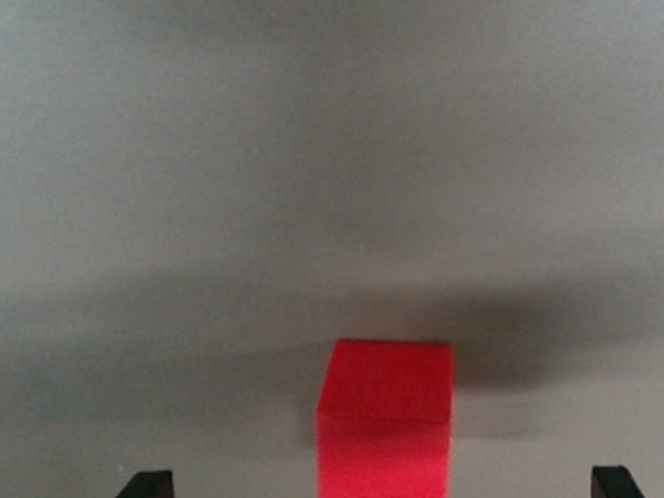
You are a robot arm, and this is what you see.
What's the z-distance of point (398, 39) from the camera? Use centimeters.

17.4 cm

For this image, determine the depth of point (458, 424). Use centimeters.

22.0 cm

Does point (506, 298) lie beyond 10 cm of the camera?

yep

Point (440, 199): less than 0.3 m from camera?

yep

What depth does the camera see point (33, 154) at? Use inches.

8.0 in

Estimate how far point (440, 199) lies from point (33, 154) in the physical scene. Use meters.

0.111 m

